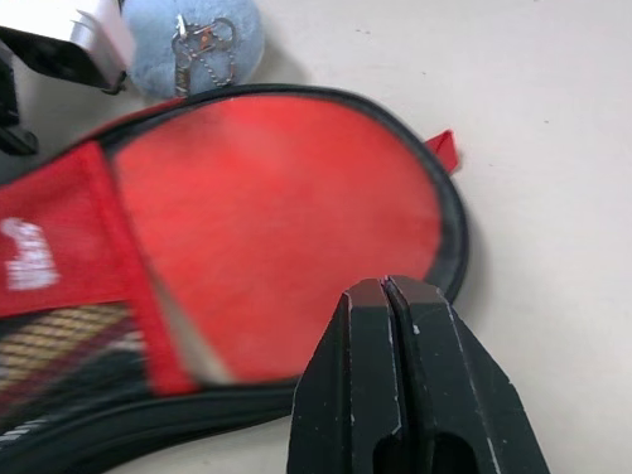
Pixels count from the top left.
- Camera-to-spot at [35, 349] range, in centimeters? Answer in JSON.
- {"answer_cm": 18.8}
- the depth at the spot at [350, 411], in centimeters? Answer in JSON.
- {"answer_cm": 6.2}
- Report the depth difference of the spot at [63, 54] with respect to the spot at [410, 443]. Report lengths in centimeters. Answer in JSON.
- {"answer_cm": 14.5}
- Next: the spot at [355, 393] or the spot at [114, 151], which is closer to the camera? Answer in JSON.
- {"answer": "spot at [355, 393]"}
